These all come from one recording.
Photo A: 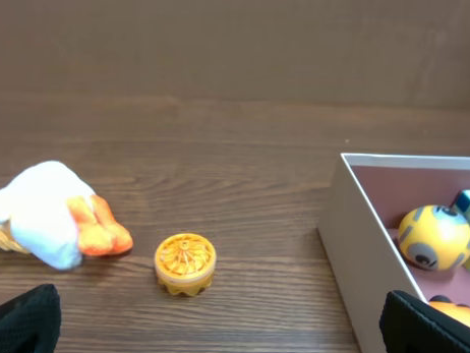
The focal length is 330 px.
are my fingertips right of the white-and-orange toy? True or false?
true
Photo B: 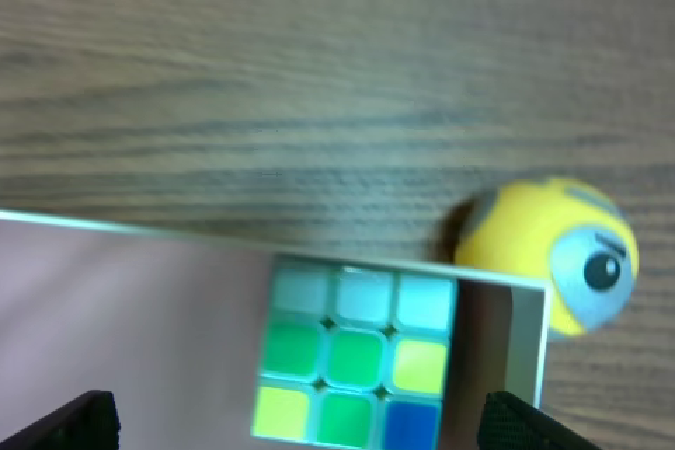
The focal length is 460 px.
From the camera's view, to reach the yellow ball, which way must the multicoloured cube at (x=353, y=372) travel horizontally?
right
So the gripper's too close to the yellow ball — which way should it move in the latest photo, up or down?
down
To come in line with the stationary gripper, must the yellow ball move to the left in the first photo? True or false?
true
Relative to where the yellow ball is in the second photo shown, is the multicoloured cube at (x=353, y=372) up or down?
down
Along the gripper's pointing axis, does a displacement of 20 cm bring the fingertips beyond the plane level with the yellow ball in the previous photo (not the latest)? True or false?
true
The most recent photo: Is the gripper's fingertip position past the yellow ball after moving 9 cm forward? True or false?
true
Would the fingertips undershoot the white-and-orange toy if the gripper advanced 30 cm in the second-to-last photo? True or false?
false
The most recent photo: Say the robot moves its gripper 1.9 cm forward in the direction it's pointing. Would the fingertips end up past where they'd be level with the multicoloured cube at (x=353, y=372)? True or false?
false
